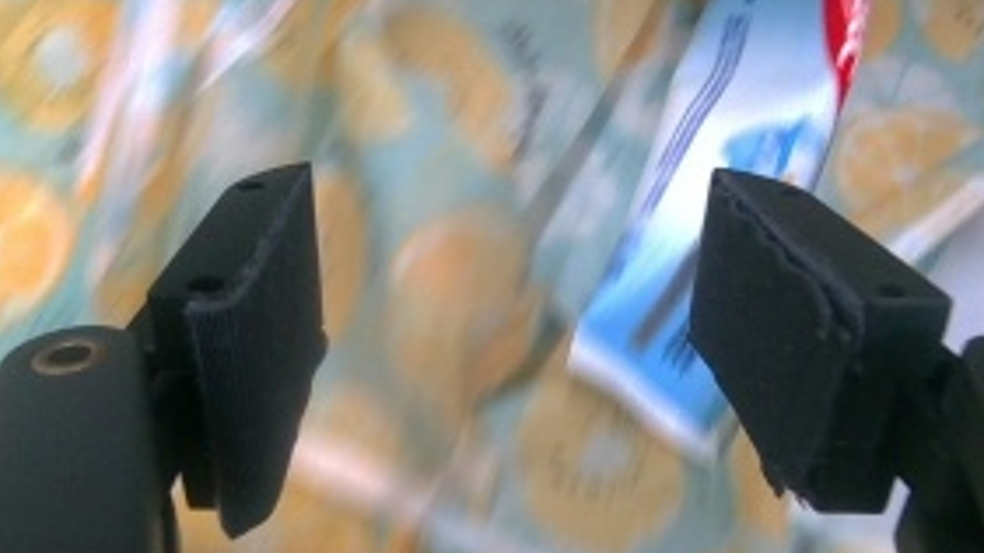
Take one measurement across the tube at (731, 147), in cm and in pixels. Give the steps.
Real size: about 4.5 cm
Opposite edges: (662, 122), (813, 178)
Size in the image = sqrt((813 - 662)^2 + (178 - 122)^2) = 161 px
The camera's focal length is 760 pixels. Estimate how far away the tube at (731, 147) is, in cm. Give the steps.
Distance = focal length * real size / size in the image = 760 * 4.5 / 161 = 21.2 cm
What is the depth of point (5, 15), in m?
0.219
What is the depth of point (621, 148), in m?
0.224
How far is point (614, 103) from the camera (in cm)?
22.9
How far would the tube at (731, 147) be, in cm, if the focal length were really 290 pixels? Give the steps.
Distance = focal length * real size / size in the image = 290 * 4.5 / 161 = 8.1 cm
